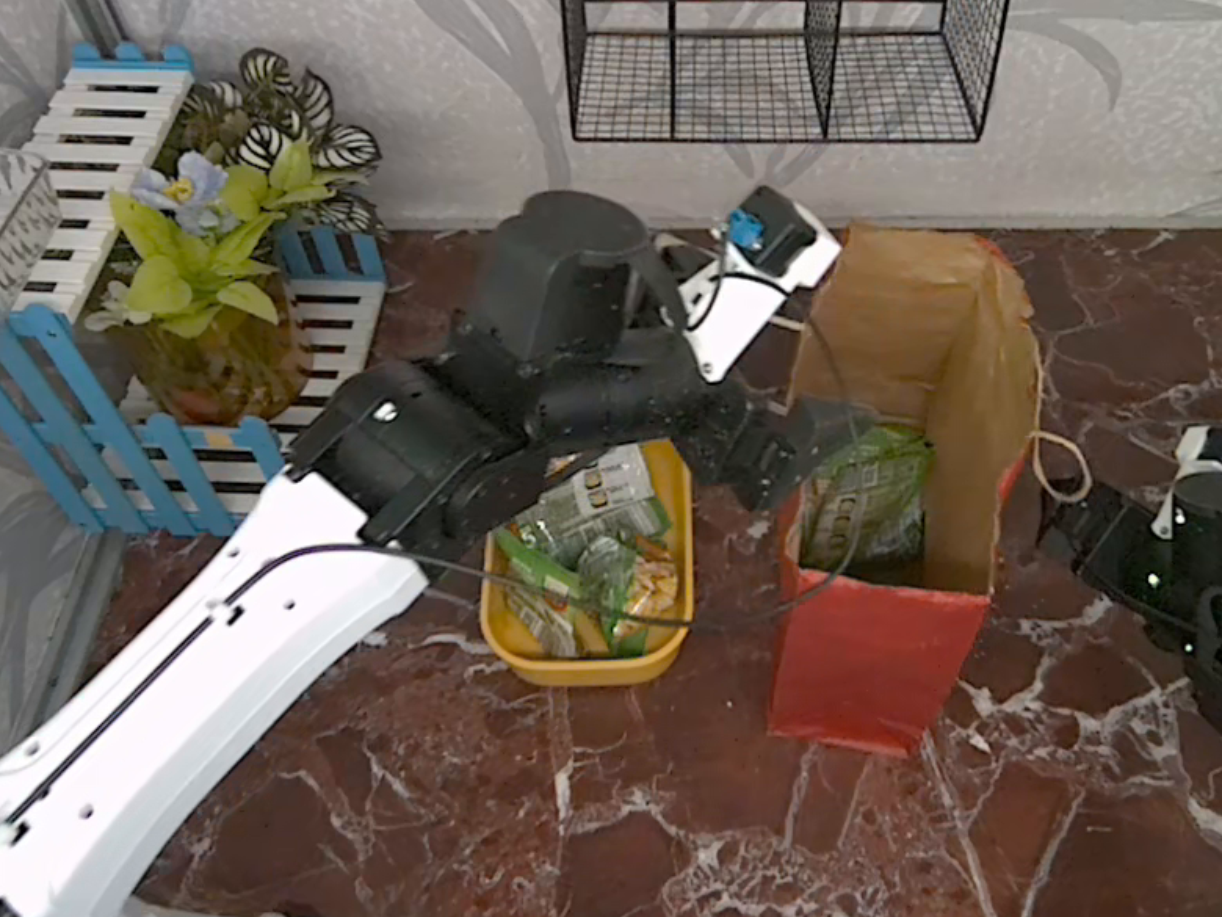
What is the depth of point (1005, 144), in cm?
120.8
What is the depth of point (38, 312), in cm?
78.7
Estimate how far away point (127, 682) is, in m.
0.424
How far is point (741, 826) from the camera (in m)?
0.847
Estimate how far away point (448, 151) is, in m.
1.217
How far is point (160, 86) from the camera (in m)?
0.962
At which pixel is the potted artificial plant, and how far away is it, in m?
(209, 290), 0.851 m
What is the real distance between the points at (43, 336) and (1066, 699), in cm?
80.6
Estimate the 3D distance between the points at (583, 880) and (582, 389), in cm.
47.1
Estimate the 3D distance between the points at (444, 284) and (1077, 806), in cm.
75.6
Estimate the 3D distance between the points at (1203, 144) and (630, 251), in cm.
92.2
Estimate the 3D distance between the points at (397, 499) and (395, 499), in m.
0.001
